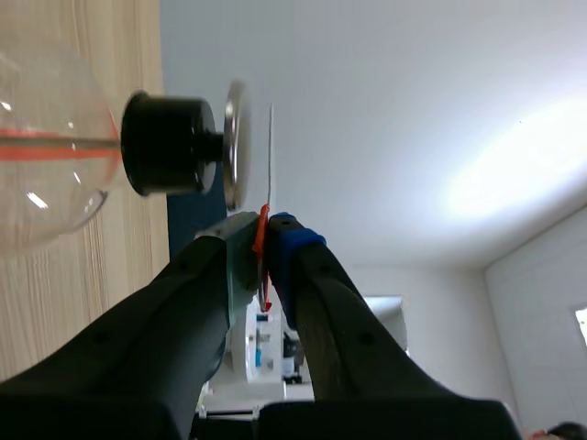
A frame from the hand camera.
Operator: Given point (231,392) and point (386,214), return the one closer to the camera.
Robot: point (386,214)
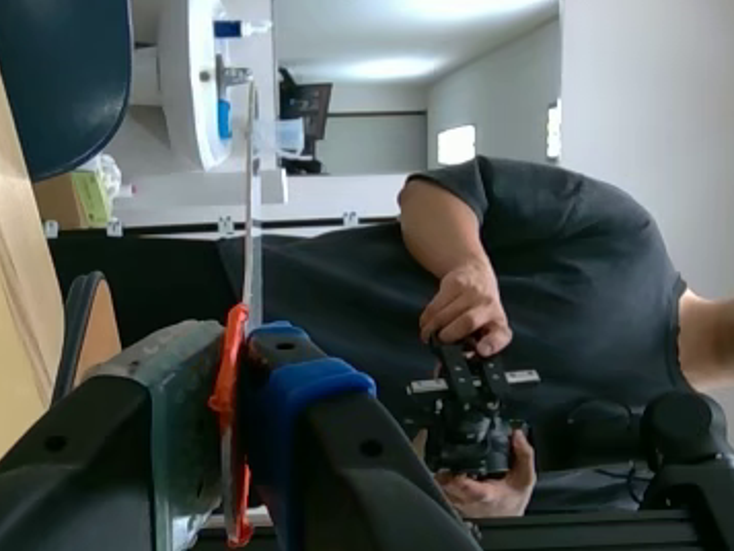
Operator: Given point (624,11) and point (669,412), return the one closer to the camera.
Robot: point (669,412)
